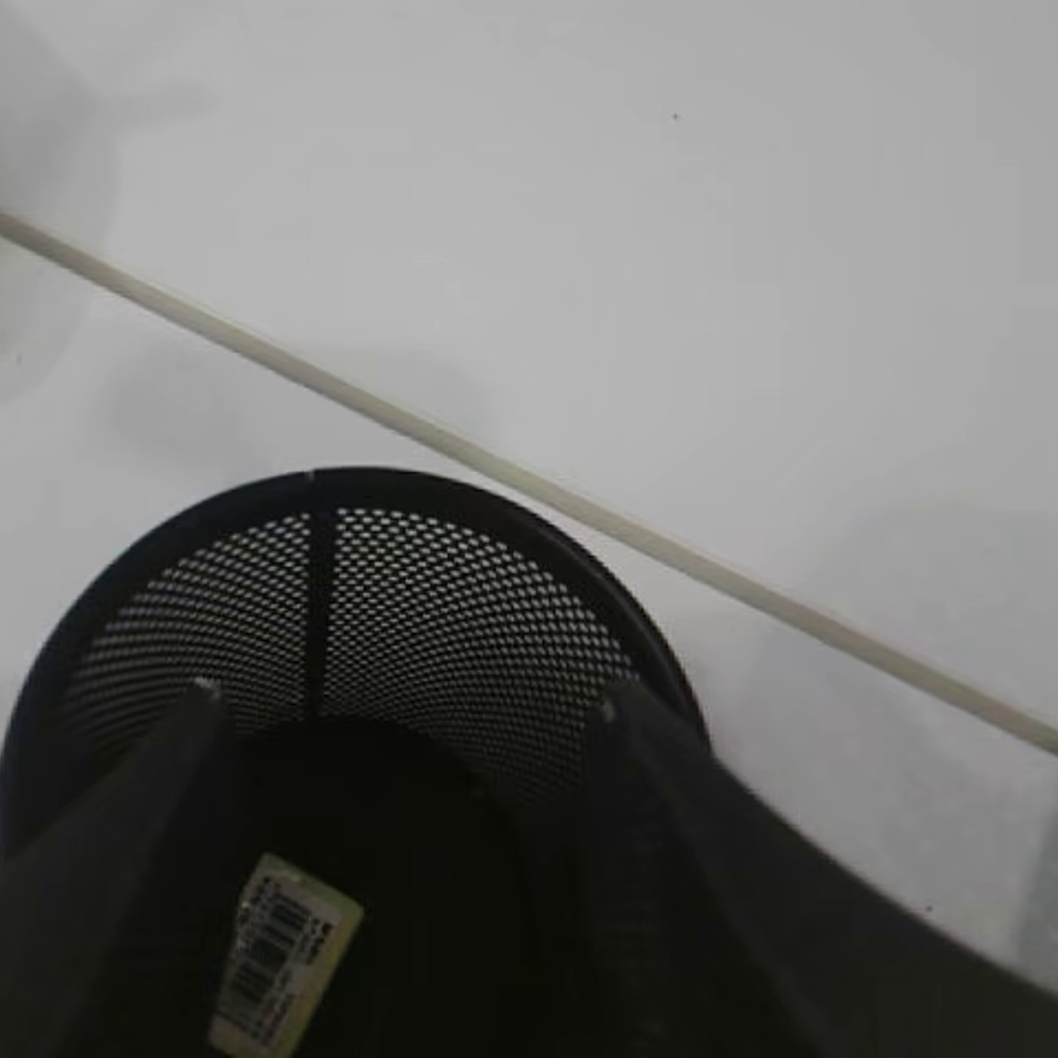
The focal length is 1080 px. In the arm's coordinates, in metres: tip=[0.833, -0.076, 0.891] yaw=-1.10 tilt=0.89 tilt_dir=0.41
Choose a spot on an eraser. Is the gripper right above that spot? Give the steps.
Eraser: pixel (276, 979)
Going straight down, the gripper lands at: (356, 851)
Error right in the picture ~ -0.015 m
Error up in the picture ~ -0.023 m
Picture right, in the arm's axes = (cos(yaw), sin(yaw)) = (cos(-1.10), sin(-1.10)) = (0.454, -0.891)
Picture up, in the arm's axes = (-sin(yaw), cos(yaw)) = (0.891, 0.454)
Move = error right * picture right + error up * picture up = -0.015 * (0.454, -0.891) + (-0.023) * (0.891, 0.454) = (-0.027, 0.003) m
Goal = tip + move = (0.833, -0.076) + (-0.027, 0.003) = (0.806, -0.073) m
Distance to move = sqrt((-0.027)**2 + 0.003**2) = 0.027 m
Lined up (within 0.02 m)? 0.027 >= 0.02, so no
